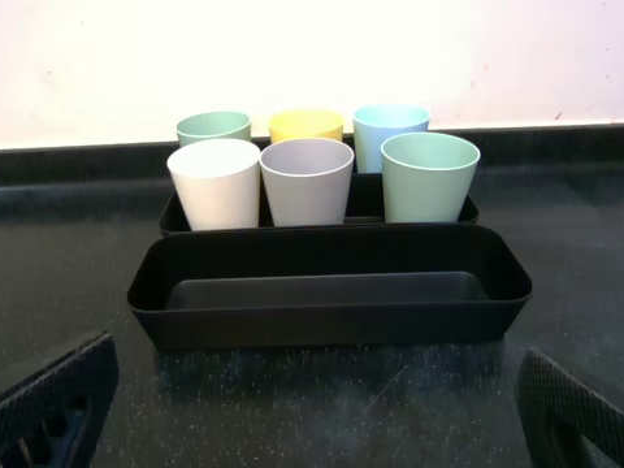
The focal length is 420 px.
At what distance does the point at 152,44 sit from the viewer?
46.2 centimetres

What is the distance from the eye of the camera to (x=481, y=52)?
477 mm

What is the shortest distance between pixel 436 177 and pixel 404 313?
122 millimetres

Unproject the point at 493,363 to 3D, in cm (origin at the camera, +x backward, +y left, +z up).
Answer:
(-28.0, -11.9, -8.5)

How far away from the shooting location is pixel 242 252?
346mm

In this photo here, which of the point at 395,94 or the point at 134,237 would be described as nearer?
the point at 134,237

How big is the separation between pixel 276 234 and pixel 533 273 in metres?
0.219

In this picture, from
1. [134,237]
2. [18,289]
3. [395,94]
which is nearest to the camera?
[18,289]

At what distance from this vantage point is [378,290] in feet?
1.120

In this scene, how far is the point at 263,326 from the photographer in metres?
0.278

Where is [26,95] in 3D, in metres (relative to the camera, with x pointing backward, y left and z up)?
(-0.490, 0.344, 0.167)

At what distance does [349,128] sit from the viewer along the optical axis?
20.39 inches

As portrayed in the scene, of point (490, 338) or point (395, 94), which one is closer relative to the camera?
point (490, 338)

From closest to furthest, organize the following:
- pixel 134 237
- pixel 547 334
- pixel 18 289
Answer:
1. pixel 547 334
2. pixel 18 289
3. pixel 134 237

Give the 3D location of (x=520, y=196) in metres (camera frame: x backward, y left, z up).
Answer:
(-0.482, -0.234, 0.042)

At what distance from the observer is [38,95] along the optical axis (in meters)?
0.490

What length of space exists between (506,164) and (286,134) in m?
0.284

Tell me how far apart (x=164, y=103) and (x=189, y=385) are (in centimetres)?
35.6

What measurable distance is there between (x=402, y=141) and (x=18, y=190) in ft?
1.582

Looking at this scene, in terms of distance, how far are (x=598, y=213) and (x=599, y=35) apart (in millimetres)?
199

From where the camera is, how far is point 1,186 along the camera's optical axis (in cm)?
53.0

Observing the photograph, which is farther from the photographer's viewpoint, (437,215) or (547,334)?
(437,215)

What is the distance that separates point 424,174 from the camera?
33.9cm
